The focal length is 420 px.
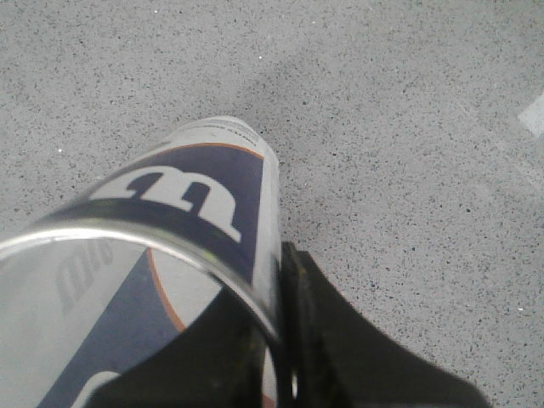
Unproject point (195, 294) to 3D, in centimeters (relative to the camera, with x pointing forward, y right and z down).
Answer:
(17.0, -3.1, 4.4)

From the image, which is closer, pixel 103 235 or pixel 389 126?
pixel 103 235

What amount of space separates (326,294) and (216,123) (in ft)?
0.521

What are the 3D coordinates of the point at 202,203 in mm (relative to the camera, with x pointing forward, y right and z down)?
(111, -19, 5)

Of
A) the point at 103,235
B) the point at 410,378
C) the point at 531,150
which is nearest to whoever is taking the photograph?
the point at 410,378

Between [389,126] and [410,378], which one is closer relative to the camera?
[410,378]

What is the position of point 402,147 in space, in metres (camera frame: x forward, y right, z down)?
(0.348, 0.108, -0.031)

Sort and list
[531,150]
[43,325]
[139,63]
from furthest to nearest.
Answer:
[531,150]
[139,63]
[43,325]

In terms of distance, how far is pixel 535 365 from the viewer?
321mm

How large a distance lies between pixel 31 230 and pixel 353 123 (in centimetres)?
29.2

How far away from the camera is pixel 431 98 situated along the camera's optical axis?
14.24 inches

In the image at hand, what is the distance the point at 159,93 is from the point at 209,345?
11.48 inches

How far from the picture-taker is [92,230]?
0.088 m

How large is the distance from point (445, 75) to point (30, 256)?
35.4 centimetres

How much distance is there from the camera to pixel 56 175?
31.1cm

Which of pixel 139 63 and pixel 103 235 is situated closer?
pixel 103 235

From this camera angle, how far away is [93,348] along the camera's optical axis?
13.9cm

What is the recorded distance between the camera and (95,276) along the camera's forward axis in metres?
0.146

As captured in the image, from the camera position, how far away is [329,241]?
324 mm

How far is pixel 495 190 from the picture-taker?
35.0cm

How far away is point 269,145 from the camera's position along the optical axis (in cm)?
33.3

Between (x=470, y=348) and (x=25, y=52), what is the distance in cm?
41.2

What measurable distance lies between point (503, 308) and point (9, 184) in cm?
38.4
